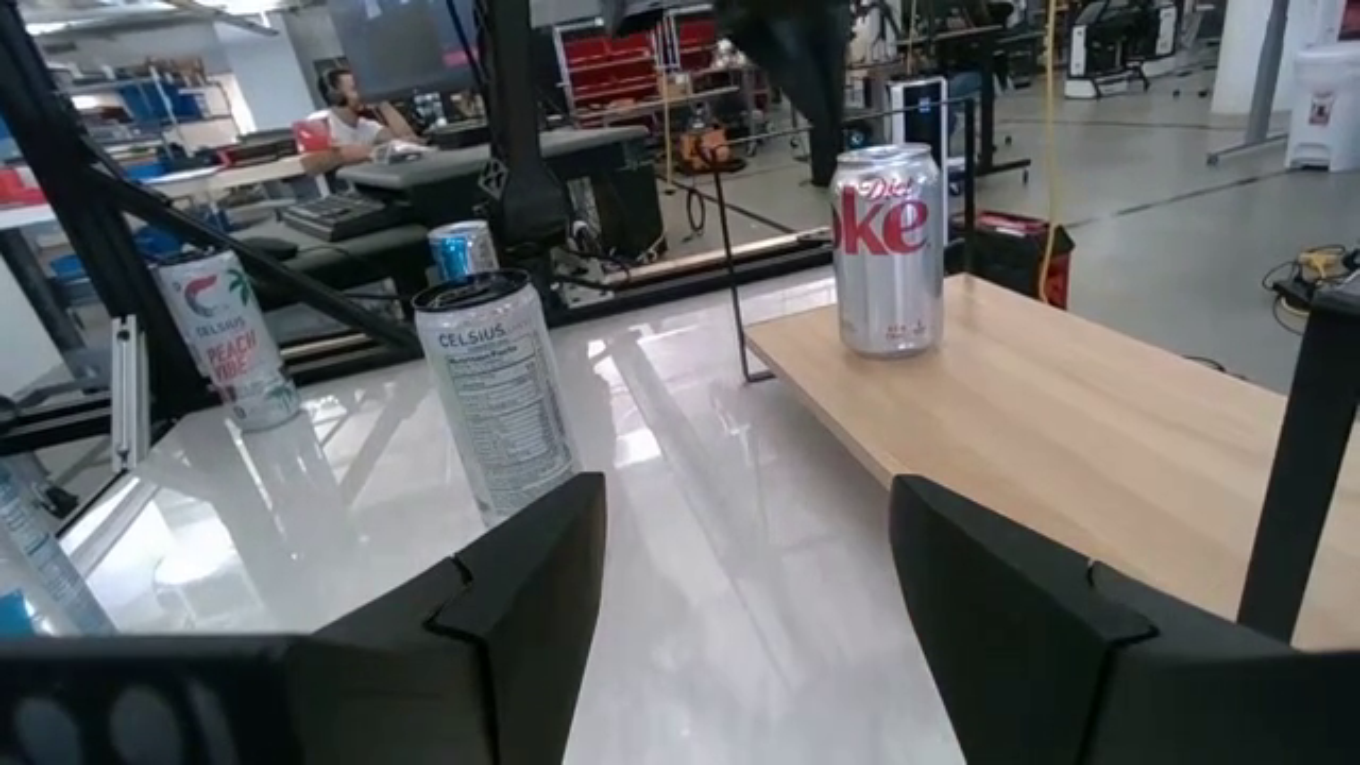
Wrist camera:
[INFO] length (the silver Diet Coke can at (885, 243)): 128 millimeters
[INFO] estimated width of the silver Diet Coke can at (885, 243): 65 millimeters
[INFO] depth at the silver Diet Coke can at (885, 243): 415 millimeters
